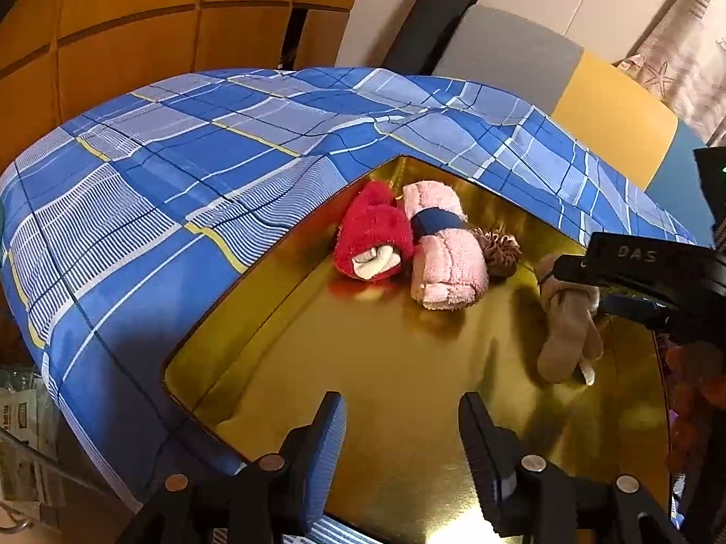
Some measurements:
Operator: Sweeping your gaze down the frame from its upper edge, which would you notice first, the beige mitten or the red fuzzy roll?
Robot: the red fuzzy roll
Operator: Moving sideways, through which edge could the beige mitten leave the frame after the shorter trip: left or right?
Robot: right
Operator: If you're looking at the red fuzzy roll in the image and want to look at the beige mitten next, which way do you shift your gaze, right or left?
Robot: right
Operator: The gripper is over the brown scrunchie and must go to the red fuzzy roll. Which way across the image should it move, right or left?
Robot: left
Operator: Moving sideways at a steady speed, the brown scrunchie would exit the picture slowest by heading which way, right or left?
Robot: left
